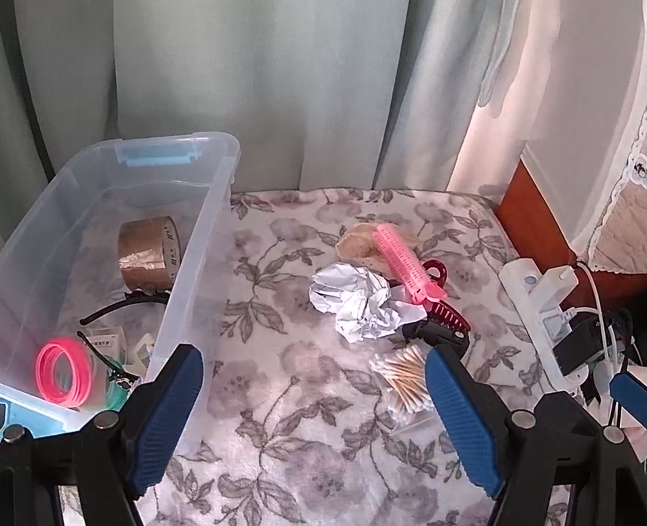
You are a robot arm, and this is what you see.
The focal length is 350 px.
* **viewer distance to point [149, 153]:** 33.8cm
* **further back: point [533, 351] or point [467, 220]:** Point [467, 220]
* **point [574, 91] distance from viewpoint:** 30.1cm
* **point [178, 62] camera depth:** 32.0cm
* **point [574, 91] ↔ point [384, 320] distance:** 36.0cm
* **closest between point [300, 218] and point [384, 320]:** Point [384, 320]
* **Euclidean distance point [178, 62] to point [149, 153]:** 11.0cm
